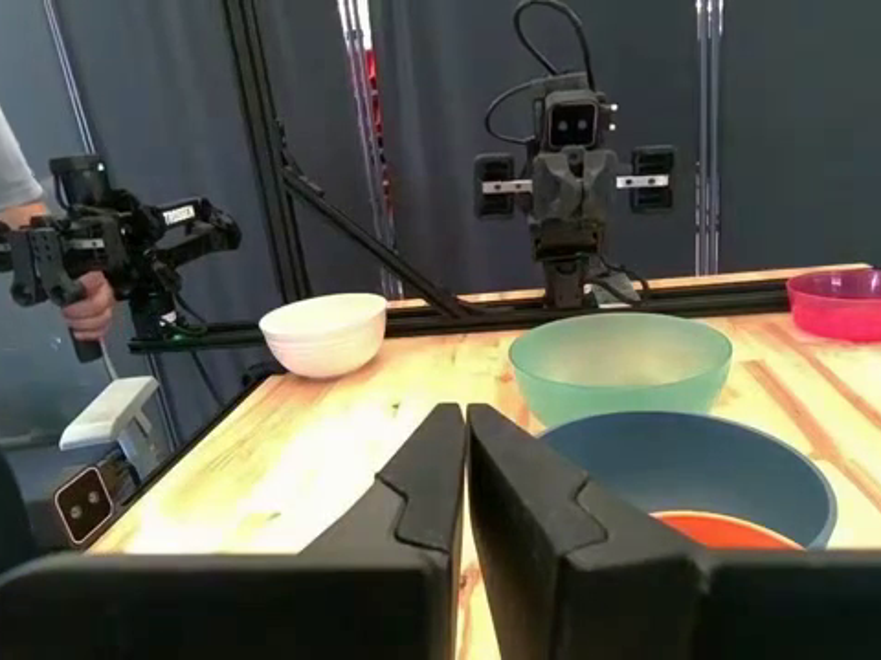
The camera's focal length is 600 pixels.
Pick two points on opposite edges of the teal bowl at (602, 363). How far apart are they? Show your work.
Actual size ≈ 16.8 cm
Edges: (516, 375), (731, 355)
Size in the image = √((731 - 516)² + (375 - 355)²) = 216 px
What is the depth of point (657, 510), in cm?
35.3
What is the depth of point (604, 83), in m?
1.464
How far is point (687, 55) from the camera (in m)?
1.402
